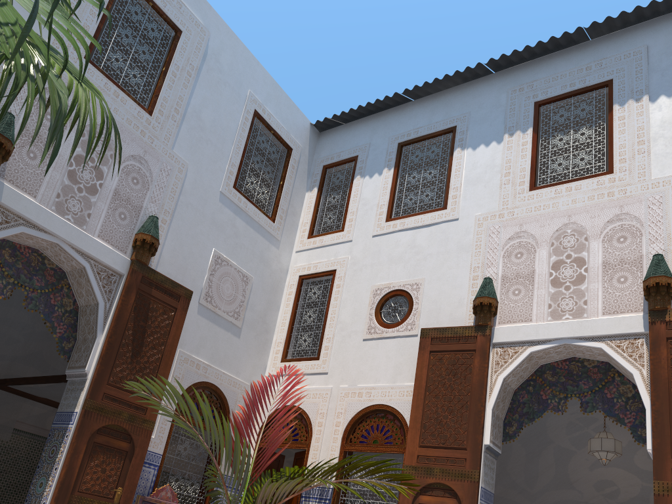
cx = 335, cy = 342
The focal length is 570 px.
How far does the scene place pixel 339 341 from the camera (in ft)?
17.5

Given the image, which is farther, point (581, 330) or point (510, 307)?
point (510, 307)

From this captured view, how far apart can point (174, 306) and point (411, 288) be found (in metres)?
2.04

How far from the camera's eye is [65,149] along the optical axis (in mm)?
4102

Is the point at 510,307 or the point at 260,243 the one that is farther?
the point at 260,243

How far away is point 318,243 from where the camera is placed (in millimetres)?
6011

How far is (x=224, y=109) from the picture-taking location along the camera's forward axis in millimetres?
5469

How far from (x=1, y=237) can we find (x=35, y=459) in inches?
142

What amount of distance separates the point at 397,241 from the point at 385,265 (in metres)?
0.26

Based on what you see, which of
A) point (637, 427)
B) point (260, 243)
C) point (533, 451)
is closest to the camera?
point (637, 427)

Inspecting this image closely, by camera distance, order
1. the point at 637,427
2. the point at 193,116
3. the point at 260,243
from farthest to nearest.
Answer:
1. the point at 260,243
2. the point at 193,116
3. the point at 637,427

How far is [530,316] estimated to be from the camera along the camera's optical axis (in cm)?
436

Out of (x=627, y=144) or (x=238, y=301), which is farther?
(x=238, y=301)

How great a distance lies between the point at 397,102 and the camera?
6.30m

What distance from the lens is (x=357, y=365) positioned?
5.10 m

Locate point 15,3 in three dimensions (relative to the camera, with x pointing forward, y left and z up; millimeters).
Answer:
(3879, 2163, 2289)

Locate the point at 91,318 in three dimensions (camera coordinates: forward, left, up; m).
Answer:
(4.28, 1.82, 0.18)

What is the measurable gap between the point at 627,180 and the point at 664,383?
168 centimetres

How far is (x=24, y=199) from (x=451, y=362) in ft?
10.6

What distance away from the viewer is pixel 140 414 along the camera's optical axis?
14.2 ft

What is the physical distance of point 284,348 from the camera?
5688 millimetres

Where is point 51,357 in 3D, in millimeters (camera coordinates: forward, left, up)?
(6755, 3343, -170)

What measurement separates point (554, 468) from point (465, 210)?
9.55 feet
